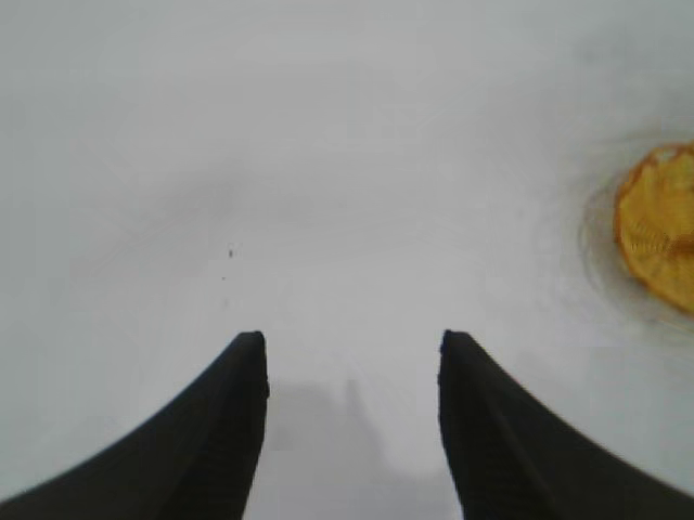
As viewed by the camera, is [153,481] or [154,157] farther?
[154,157]

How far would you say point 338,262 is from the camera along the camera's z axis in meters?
0.377

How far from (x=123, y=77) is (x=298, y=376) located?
0.867ft

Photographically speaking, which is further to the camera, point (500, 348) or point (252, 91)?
point (252, 91)

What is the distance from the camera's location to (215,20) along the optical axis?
1.450 ft

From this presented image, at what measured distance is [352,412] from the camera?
0.346 m

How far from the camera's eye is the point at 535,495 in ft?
0.218

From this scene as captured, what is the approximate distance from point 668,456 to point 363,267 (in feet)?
0.698

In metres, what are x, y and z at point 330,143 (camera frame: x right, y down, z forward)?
(-0.017, -0.074, 0.404)

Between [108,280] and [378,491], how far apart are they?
0.222 meters

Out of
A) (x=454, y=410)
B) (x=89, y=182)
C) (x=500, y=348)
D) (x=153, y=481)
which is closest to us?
(x=153, y=481)

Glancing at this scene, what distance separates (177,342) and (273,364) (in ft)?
0.213

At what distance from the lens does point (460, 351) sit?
0.357ft

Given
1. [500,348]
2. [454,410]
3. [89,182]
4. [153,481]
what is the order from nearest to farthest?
[153,481] → [454,410] → [500,348] → [89,182]

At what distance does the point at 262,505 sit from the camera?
333 millimetres

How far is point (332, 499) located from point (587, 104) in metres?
0.319

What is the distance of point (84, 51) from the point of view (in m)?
0.438

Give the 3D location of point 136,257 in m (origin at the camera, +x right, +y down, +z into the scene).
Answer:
(-0.149, 0.008, 0.384)

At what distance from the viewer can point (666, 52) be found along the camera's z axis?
41.7cm

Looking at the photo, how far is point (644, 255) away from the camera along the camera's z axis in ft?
1.140

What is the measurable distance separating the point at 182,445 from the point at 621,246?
0.317m

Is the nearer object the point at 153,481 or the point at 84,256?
the point at 153,481

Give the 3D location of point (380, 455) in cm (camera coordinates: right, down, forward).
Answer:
(1.6, 12.6, 33.8)
